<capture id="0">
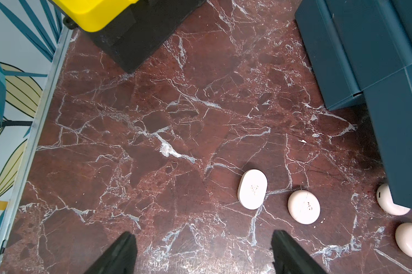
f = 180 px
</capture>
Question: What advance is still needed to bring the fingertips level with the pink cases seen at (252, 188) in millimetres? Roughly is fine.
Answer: Approx. 161 millimetres.

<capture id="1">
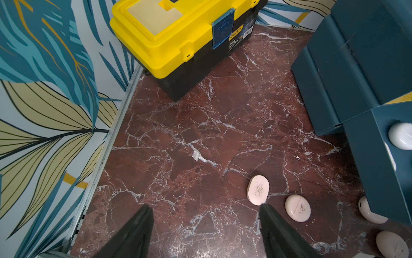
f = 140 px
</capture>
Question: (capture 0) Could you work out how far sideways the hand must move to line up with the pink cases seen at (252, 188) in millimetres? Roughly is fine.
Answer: Roughly 78 millimetres right.

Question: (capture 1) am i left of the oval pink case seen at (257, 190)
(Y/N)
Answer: Y

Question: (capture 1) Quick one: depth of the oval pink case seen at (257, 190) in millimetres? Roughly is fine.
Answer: Looks like 311 millimetres.

